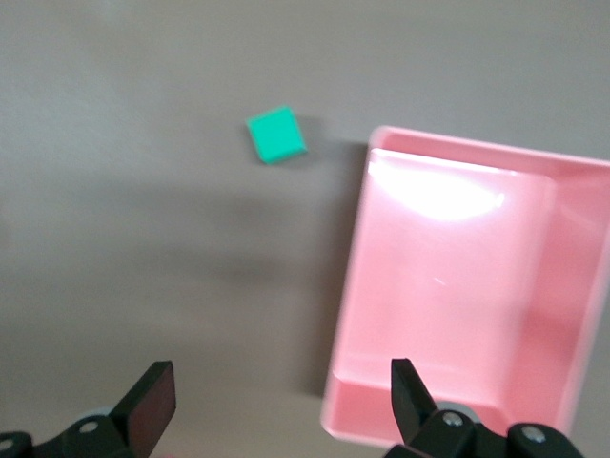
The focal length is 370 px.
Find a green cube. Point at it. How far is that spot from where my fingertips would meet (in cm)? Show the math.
Where the fingertips would meet: pixel (283, 364), depth ≈ 16.4 cm
Green cube: pixel (274, 129), depth ≈ 39.7 cm
Ahead = object depth − fingertip depth = 39.7 − 16.4 = 23.3 cm
Right of the fingertips ≈ -2.5 cm
Down from the fingertips ≈ -16.9 cm
Total distance = √(ahead² + right² + down²) = √(23.3² + (-2.5)² + (-16.9)²) = 28.9 cm
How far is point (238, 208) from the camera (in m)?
0.46
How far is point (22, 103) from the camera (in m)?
0.46
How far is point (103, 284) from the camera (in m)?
0.48
